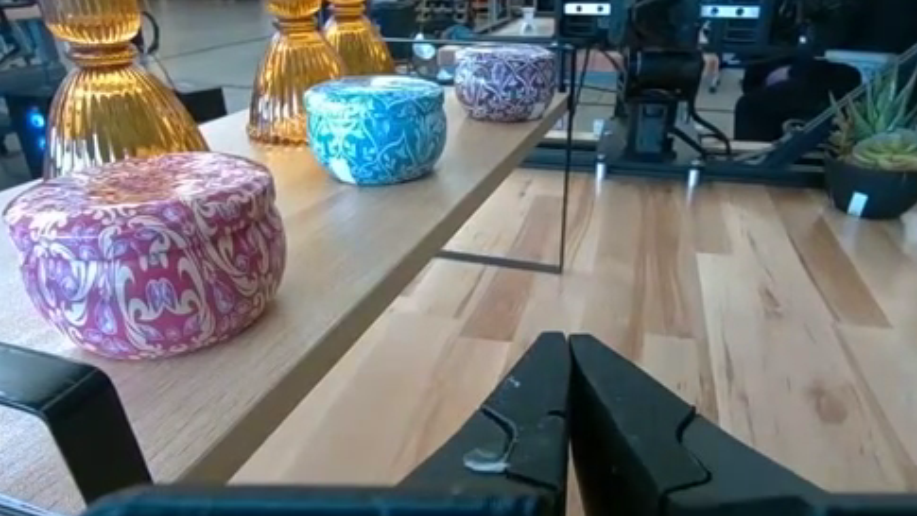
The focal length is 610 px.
If the camera pans left, will the pink holder located at (144, 252) drift toward the middle of the frame? Answer in JSON. Answer: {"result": "yes"}
Gust hitting the potted plant on its outward-facing side: would it move left or right in the photo? Answer in JSON. Answer: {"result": "left"}
Would swinging the camera right bring the pink holder located at (144, 252) closer to the middle of the image? Answer in JSON. Answer: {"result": "no"}
